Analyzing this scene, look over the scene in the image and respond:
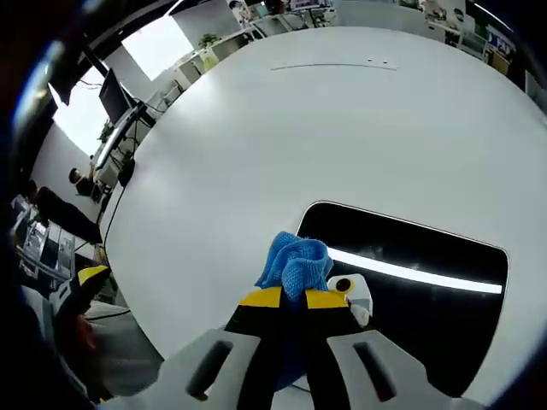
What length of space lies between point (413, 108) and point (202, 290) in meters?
0.354

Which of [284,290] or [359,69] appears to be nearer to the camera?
[284,290]

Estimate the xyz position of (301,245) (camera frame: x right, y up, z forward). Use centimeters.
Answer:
(1.2, -2.5, 11.4)

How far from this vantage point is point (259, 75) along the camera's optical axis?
35.5cm

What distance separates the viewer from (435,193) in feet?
0.414

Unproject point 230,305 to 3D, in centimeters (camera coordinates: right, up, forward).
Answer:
(-4.9, -9.3, 14.7)

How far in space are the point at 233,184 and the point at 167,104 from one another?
15.431ft

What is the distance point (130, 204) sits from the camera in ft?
1.008

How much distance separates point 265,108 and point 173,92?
4.755 meters

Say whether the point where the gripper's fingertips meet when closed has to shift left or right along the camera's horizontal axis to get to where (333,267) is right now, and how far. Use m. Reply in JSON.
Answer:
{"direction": "right", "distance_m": 0.028}

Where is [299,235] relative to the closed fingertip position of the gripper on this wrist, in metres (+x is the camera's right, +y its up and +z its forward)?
(0.003, 0.032, 0.024)

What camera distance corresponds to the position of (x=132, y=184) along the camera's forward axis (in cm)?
35.0

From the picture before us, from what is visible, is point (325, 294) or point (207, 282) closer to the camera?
point (325, 294)

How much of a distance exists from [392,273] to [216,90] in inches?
21.38

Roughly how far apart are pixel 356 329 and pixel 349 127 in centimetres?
20.5

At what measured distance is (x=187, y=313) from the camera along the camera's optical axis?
0.509 ft

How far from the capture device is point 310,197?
0.552ft

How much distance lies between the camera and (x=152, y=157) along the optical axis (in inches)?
14.08

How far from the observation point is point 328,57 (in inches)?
12.25

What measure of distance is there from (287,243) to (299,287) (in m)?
0.034

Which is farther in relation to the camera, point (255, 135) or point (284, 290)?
point (255, 135)

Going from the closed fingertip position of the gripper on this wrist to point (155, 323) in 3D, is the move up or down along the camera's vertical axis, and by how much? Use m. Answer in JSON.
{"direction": "down", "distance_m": 0.103}

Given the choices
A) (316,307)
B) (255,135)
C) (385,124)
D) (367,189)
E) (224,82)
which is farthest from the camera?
(224,82)

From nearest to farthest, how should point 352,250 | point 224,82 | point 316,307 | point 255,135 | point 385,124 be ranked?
1. point 316,307
2. point 352,250
3. point 385,124
4. point 255,135
5. point 224,82

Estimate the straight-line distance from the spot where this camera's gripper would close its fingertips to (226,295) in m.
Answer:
0.075

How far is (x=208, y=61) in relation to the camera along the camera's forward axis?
2397mm

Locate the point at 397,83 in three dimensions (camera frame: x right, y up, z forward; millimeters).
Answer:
(198, 215, 207)
